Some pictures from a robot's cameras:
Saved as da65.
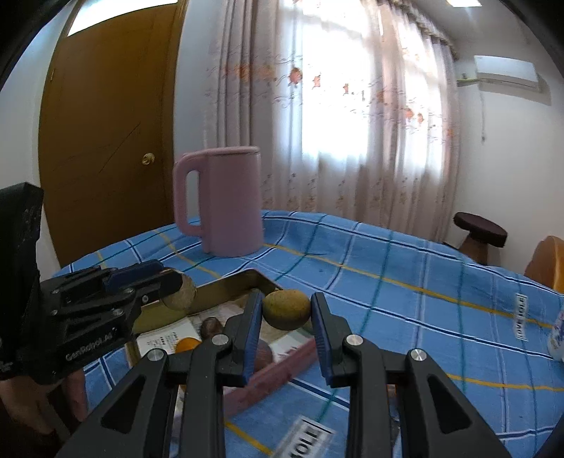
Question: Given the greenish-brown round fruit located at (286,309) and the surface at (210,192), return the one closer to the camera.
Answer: greenish-brown round fruit located at (286,309)

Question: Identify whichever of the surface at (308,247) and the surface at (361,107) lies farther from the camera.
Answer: surface at (361,107)

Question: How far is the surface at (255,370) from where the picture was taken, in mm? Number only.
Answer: 166

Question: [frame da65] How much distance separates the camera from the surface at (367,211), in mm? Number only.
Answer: 1372

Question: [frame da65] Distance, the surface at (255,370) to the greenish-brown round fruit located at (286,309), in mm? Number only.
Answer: 102

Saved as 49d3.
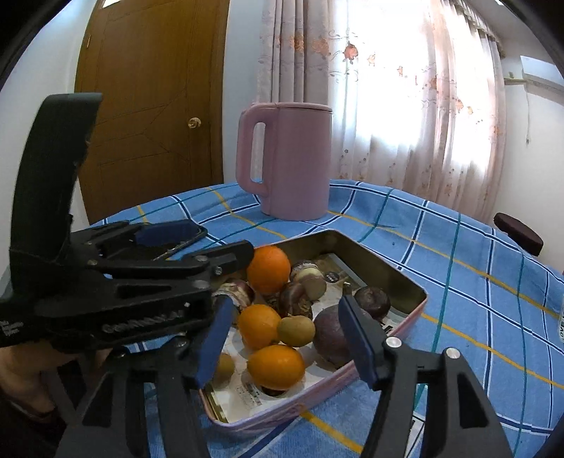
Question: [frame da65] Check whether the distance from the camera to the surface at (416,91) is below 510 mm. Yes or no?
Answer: No

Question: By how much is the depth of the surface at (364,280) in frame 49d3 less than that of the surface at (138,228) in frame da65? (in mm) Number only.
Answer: 687

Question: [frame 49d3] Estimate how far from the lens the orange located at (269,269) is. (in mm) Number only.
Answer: 191

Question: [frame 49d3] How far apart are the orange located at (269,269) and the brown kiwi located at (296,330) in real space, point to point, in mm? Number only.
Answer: 66

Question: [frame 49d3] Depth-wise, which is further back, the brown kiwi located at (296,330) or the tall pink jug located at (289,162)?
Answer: tall pink jug

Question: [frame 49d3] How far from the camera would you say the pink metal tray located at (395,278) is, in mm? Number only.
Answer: 196

